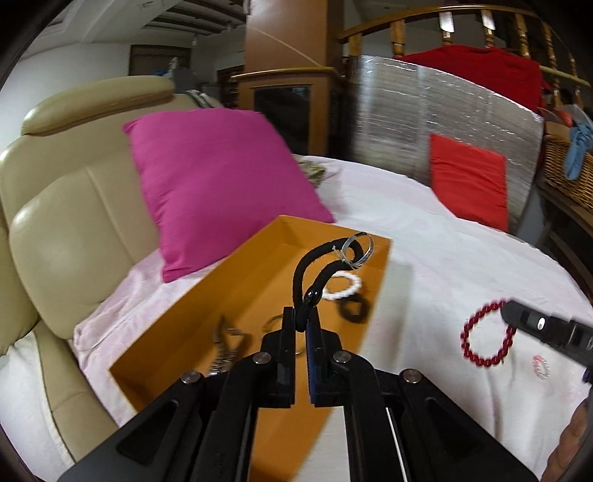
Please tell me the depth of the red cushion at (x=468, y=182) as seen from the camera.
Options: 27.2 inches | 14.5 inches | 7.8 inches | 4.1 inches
27.2 inches
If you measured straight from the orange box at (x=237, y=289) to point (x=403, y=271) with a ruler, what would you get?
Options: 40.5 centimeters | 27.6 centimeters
27.6 centimeters
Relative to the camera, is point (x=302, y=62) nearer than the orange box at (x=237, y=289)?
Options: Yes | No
No
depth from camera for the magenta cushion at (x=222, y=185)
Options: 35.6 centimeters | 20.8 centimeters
35.6 centimeters
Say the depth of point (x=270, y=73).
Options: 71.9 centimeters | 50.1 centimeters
71.9 centimeters
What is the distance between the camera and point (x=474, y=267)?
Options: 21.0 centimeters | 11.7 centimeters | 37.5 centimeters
37.5 centimeters
